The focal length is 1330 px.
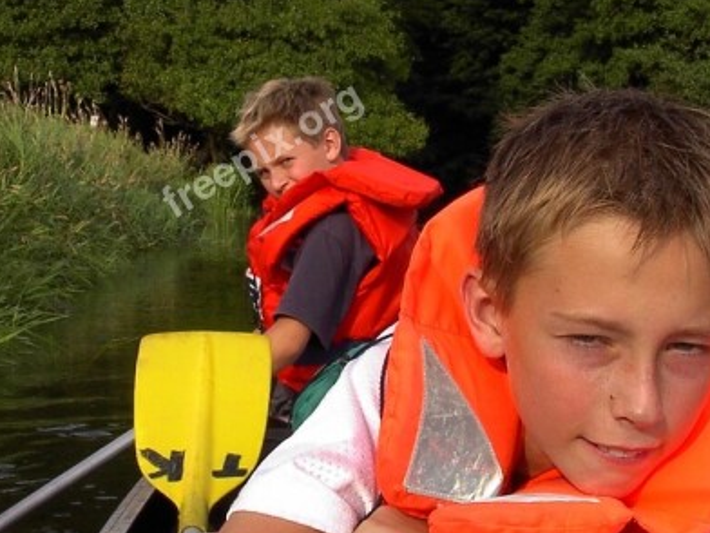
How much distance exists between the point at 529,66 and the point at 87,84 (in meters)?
11.0

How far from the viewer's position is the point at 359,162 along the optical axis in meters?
3.57

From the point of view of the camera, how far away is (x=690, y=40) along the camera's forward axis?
26985 mm

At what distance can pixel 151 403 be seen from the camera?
112 inches

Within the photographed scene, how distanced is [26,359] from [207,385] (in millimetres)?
3627

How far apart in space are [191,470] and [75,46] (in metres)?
20.8

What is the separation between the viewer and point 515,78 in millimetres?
29687

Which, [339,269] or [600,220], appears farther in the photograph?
[339,269]

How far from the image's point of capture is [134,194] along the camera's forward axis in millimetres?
12308

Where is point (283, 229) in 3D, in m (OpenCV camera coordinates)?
(-0.19, -0.10, 3.52)

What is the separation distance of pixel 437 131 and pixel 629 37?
655cm

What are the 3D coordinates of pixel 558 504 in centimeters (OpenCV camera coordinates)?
(23, 27, 154)

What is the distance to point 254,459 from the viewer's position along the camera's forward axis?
278 cm

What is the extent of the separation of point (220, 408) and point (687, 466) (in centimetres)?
139

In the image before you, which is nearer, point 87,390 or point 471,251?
point 471,251

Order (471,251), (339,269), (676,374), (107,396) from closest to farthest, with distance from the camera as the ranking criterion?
(676,374) < (471,251) < (339,269) < (107,396)

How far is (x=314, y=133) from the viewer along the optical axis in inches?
149

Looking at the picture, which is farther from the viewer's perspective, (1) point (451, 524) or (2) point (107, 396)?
(2) point (107, 396)

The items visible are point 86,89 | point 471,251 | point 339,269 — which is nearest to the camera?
point 471,251

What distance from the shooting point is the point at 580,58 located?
28219mm

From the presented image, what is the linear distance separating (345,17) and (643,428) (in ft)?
74.8

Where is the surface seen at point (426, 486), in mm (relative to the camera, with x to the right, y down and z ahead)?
(88, 272, 1658)

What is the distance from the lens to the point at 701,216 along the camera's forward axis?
4.91 feet
